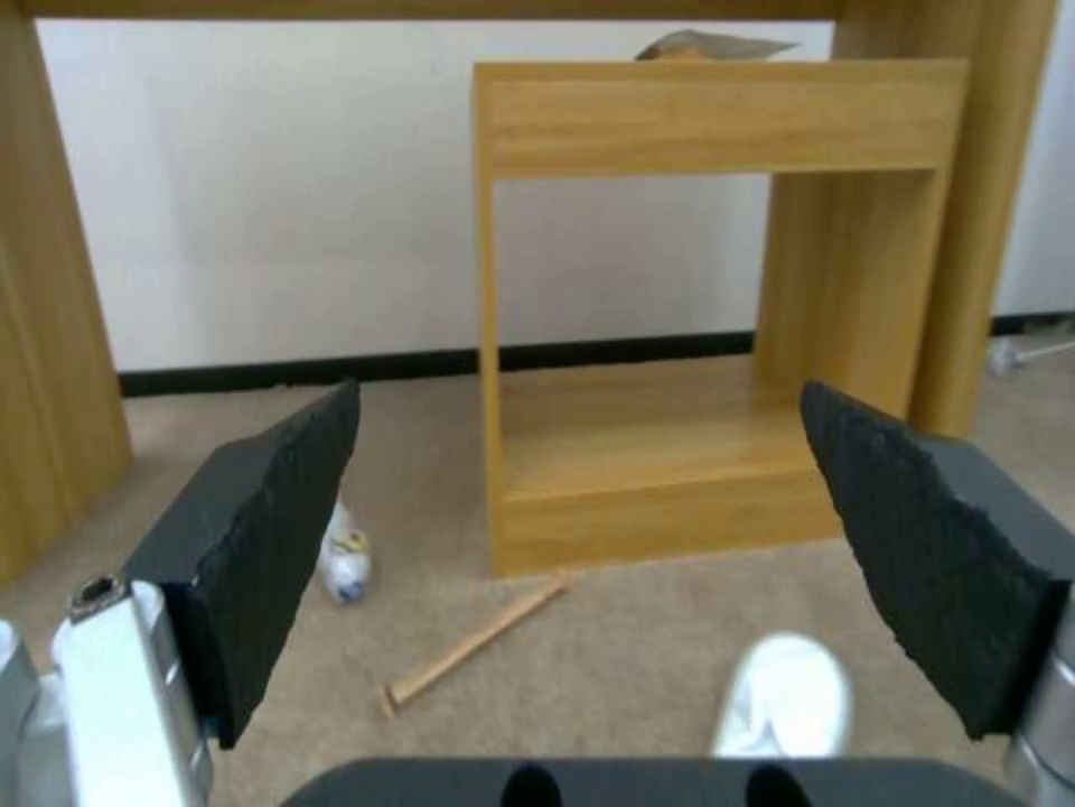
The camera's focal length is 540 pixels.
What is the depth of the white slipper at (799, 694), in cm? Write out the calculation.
True size ~ 13.2 cm
Opposite edges: (723, 694), (852, 694)
Size in the image = 852 - 723 = 129 px
Depth = focal length * true size / size in the image = 540 * 13.2 / 129 = 55.3 cm
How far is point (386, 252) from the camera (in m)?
1.232
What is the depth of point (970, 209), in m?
0.675
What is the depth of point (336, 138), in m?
1.159
